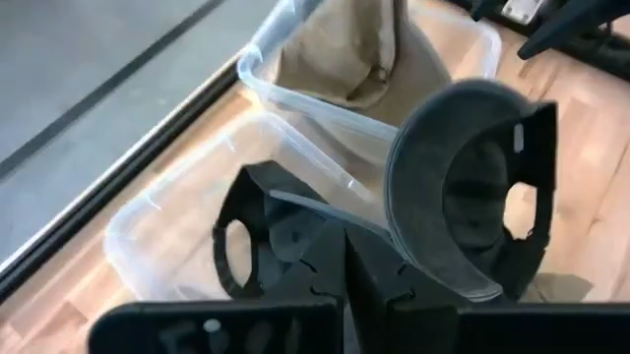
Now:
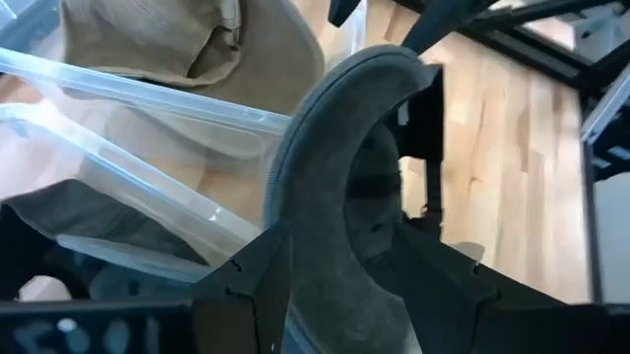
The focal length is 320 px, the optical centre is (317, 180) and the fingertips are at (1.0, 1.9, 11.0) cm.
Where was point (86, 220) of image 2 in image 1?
[283, 185]
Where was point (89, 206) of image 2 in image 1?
[284, 177]
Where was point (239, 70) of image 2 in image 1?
[385, 97]
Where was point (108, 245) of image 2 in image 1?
[300, 198]
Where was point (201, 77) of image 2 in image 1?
[356, 100]
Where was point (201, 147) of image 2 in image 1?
[345, 147]
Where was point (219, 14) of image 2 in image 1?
[377, 57]
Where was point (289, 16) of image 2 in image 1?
[431, 59]
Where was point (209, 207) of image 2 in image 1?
[348, 179]
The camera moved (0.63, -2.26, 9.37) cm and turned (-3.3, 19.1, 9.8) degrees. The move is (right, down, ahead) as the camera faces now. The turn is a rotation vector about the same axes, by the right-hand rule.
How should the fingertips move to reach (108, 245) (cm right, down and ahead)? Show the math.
Match in image 1: (300, 198)
Lens distortion: small
With the camera's turn undone = (300, 198) rotated by (3.3, -19.1, -9.8) degrees = (190, 193)
Parallax in x = 190 − 108 = 82 px
Pixels from centre = 190 − 317 = -127 px
Depth = (focal length × move right − pixels from centre × move ahead) / parallax = (320 × 0.63 − (-127) × 9.37) / 82 = (201.6 − (-1189.99)) / 82 = 1391.59 / 82 = 17.0 cm
Right of the camera = (x − centre x) × depth / focal length = (108 − 317) × 17.0 / 320 = -11.1 cm
Down from the camera = (y − centre y) × depth / focal length = (245 − 180) × 17.0 / 320 = 3.5 cm
From the fingertips = (right, down, depth) − fingertips = (-11.1, 3.5, 17.0) − (1.0, 1.9, 11.0) = (-12.1, 1.6, 6.0) cm
Would closing now pinch that exact spot? no
